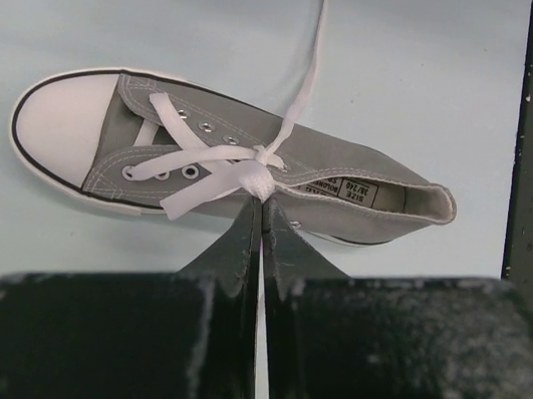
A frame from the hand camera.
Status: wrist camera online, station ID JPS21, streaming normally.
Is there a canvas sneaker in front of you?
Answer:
Yes, there is a canvas sneaker in front of you.
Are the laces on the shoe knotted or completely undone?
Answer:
Knotted, with loose ends
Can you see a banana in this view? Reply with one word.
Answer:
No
Would the white toe cap located at x=57, y=123 go between two walls 11 centimeters apart? Write 1 for yes and 0 for no.
Answer:
1
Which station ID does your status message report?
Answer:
The station ID reported is JPS21.
